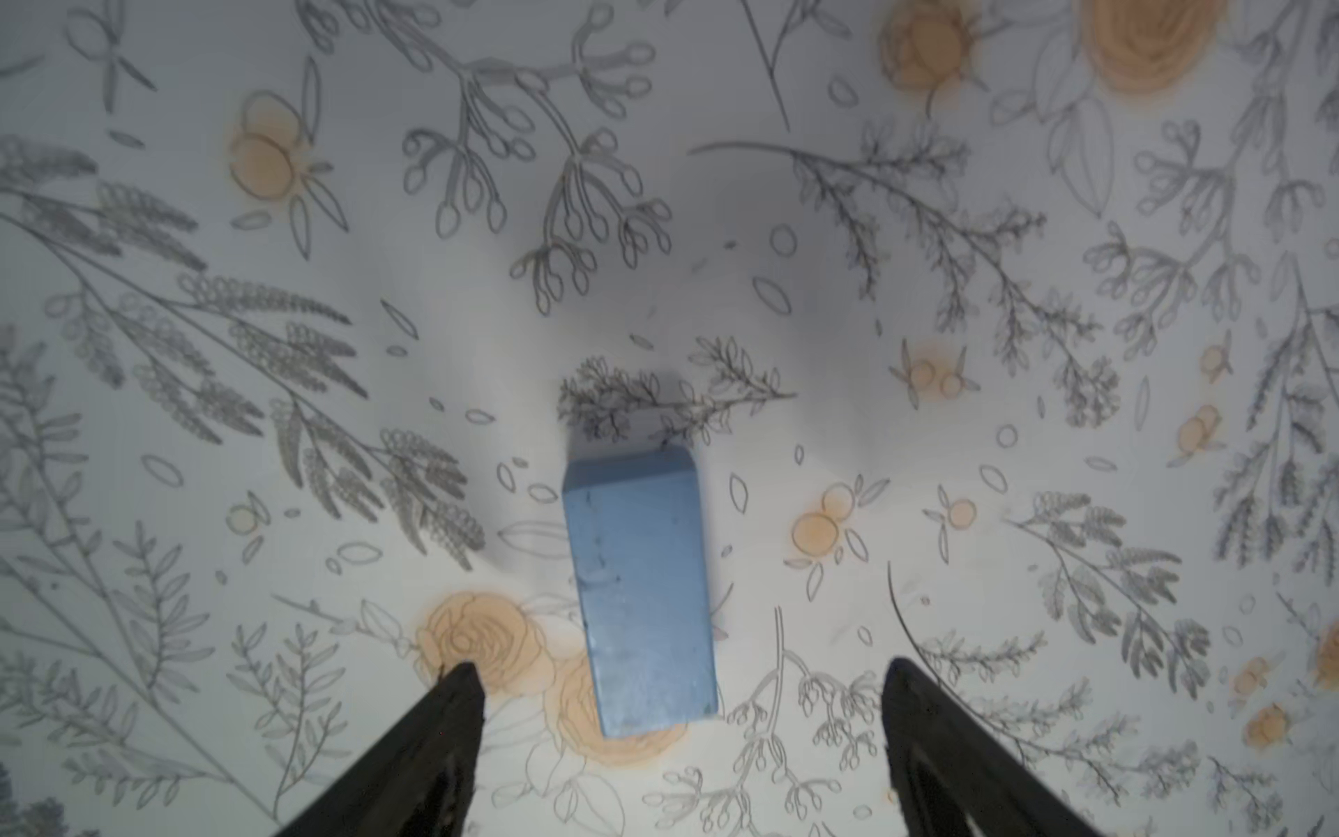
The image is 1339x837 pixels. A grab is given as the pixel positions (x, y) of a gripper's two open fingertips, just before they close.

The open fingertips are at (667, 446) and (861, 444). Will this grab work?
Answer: No

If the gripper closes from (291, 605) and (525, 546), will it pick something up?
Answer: No

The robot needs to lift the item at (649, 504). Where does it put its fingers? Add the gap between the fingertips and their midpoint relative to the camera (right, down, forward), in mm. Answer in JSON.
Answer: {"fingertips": [[535, 601], [744, 562]], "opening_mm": 51, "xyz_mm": [-8, 38, 115]}

